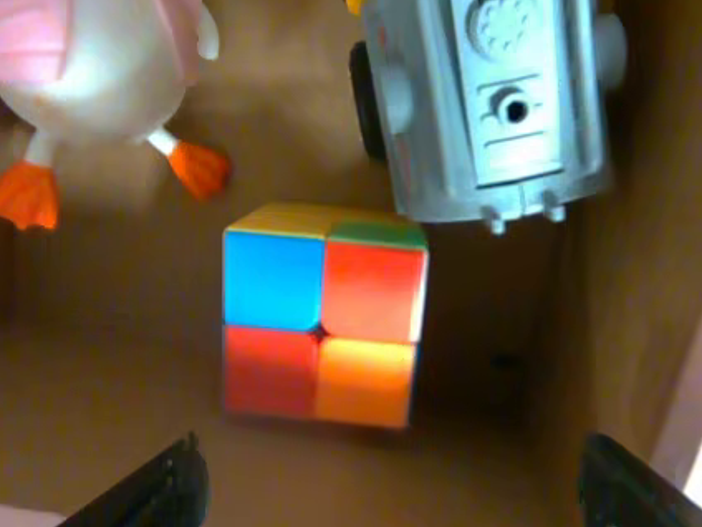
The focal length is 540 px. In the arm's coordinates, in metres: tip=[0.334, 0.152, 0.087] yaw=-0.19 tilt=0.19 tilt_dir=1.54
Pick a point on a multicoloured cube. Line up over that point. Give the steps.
Multicoloured cube: pixel (326, 264)
Going straight down, the gripper lands at: (385, 366)
Error right in the image: about -0.014 m
Error up in the image: about 0.026 m
Image right, in the arm's axes = (cos(yaw), sin(yaw)) = (cos(-0.19), sin(-0.19)) = (0.982, -0.189)
Image up, in the arm's axes = (-sin(yaw), cos(yaw)) = (0.189, 0.982)
Move = error right * image right + error up * image up = -0.014 * (0.982, -0.189) + 0.026 * (0.189, 0.982) = (-0.009, 0.028) m
New position = tip + move = (0.334, 0.152) + (-0.009, 0.028) = (0.325, 0.180) m
Distance to move = sqrt((-0.009)^2 + 0.028^2) = 0.029 m
Lined up before the move (within 0.02 m)? 0.029 >= 0.02, so no
